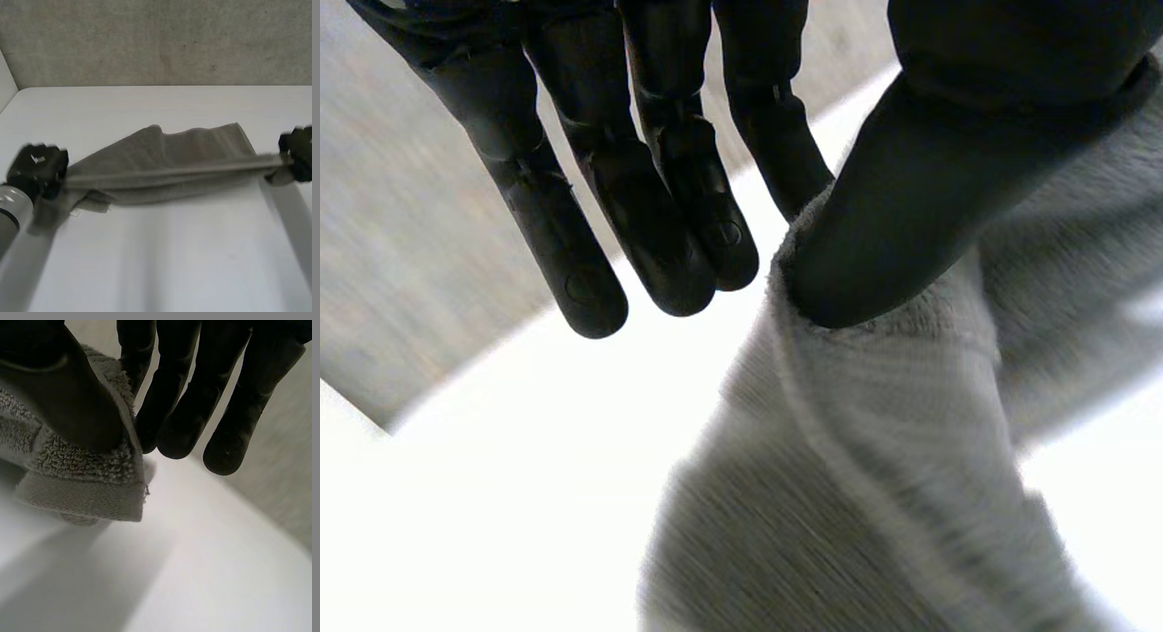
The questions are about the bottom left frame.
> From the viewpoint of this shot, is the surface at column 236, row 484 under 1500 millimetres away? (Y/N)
Y
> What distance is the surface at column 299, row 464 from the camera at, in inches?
Looks like 23.9 inches.
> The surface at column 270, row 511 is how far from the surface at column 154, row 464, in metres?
My estimate is 0.328 metres.
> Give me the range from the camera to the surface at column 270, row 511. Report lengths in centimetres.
Maybe 65.2 centimetres.
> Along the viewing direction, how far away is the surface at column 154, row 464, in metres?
About 0.543 metres from the camera.
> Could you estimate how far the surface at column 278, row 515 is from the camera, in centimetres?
I'd say 64.7 centimetres.
